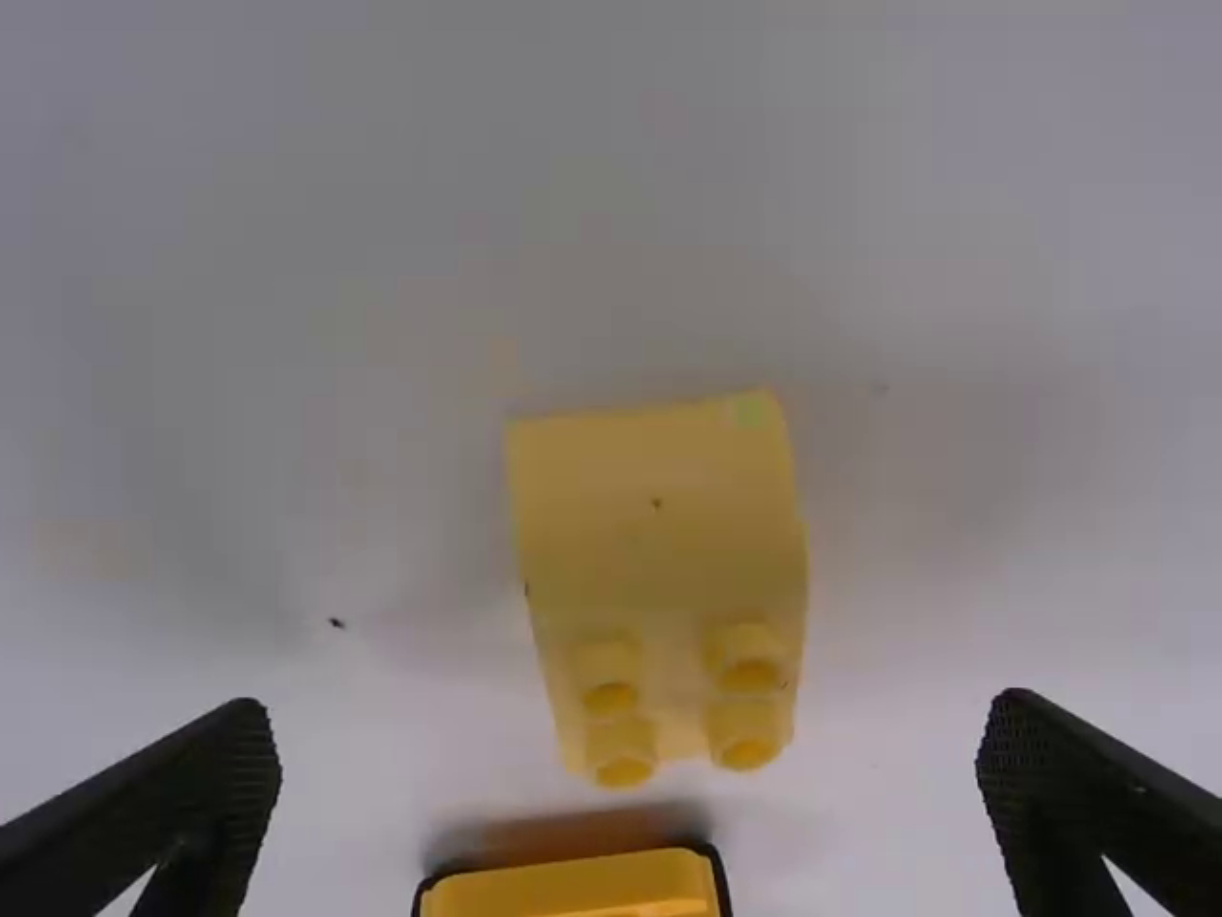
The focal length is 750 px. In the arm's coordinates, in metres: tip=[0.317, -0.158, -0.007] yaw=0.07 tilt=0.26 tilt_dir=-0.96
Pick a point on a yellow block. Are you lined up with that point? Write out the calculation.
Yellow block: at (655, 514)
Spot straight below the gripper: (630, 736)
Gap right in the picture: about 0.003 m
Gap up in the picture: about 0.031 m
Picture right, in the arm's axes = (cos(yaw), sin(yaw)) = (cos(0.07), sin(0.07)) = (0.998, 0.070)
Picture up, in the arm's axes = (-sin(yaw), cos(yaw)) = (-0.070, 0.998)
Move = gap right * picture right + gap up * picture up = 0.003 * (0.998, 0.070) + 0.031 * (-0.070, 0.998) = (0.001, 0.031) m
Target = tip + move = (0.317, -0.158) + (0.001, 0.031) = (0.318, -0.127) m
Length of the move = sqrt(0.001^2 + 0.031^2) = 0.031 m
Lined up (within 0.02 m)? 0.031 >= 0.02, so no
